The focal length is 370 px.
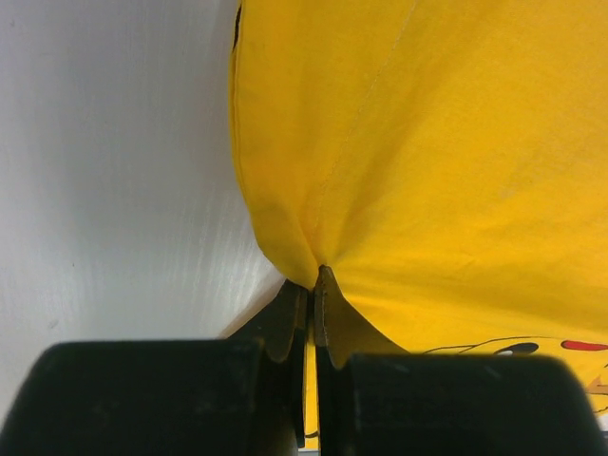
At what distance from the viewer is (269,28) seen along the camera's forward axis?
0.096m

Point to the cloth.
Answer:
[427, 161]

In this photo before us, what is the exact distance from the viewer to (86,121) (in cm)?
10.6

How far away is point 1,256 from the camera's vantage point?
13.3 cm

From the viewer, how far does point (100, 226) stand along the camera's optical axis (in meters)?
0.131

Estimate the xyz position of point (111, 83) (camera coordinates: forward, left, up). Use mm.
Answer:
(101, 54, 40)

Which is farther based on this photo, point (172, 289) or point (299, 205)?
point (172, 289)

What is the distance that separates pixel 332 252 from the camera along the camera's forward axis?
0.147 metres

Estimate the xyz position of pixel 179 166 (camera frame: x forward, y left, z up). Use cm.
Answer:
(12.0, 4.2, 2.0)

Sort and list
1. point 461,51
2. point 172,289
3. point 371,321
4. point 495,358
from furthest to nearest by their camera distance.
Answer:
point 371,321 → point 172,289 → point 461,51 → point 495,358

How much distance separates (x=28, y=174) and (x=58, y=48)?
4.3 centimetres

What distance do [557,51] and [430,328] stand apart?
0.129m

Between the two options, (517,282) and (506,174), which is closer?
(506,174)

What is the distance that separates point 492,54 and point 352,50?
0.043 m

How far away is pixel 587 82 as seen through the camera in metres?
0.119

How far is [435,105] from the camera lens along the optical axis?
11.8cm

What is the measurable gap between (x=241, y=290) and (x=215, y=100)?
8.5cm

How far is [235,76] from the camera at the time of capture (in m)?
0.103
